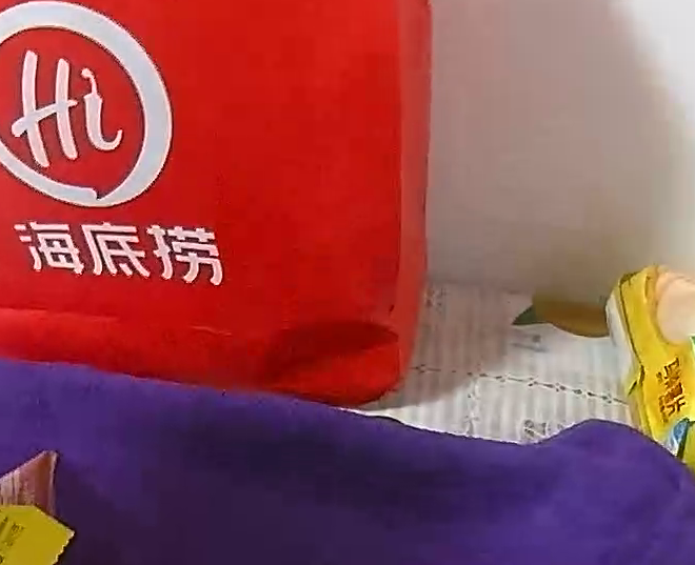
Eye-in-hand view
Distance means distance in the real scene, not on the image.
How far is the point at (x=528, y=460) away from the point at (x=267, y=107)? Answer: Just about 15.4 centimeters.
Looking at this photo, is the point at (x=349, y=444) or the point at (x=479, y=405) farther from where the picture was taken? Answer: The farther one is the point at (x=479, y=405).
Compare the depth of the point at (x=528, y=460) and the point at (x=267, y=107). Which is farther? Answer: The point at (x=528, y=460), by depth.
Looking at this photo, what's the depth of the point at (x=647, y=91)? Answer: It's roughly 28.6 centimeters from the lens.
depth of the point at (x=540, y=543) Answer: Depth: 21.7 centimeters.
